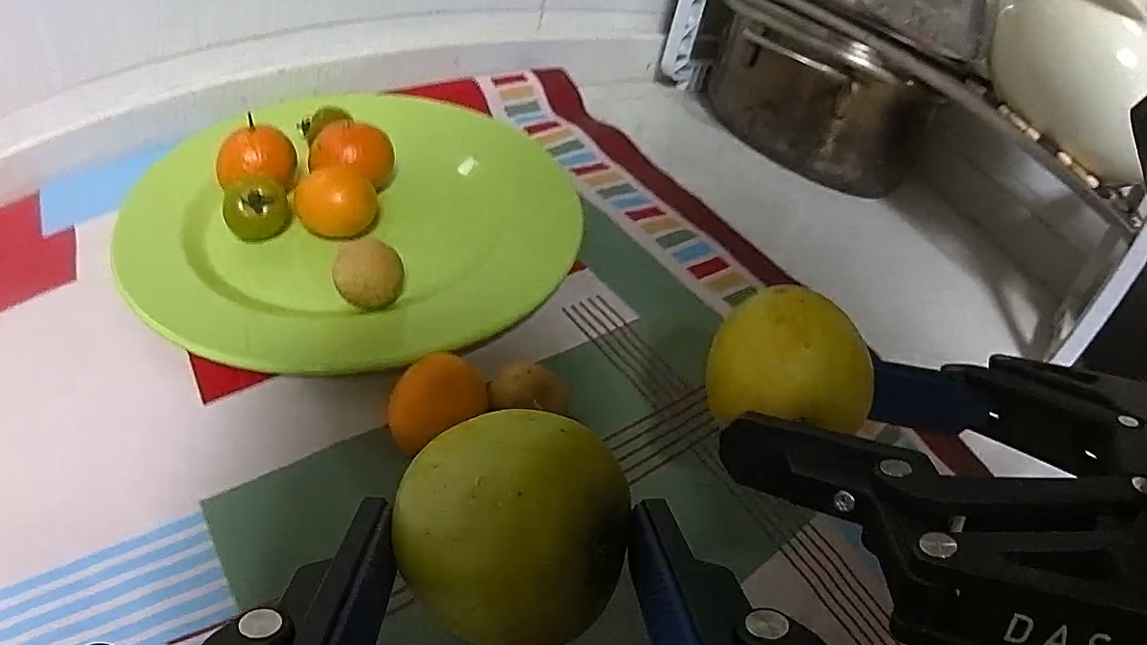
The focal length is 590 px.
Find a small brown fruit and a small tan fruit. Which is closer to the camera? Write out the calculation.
Small brown fruit: at (527, 386), depth: about 19.0 cm
Small tan fruit: at (369, 274), depth: about 21.6 cm
Compare the depths: 19.0 < 21.6
Closer to the camera: small brown fruit
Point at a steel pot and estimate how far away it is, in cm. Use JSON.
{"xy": [807, 121], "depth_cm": 36.7}
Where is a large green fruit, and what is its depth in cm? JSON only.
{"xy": [510, 527], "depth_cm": 9.7}
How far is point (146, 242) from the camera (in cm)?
22.3
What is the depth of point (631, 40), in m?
0.43
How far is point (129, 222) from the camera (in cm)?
22.7
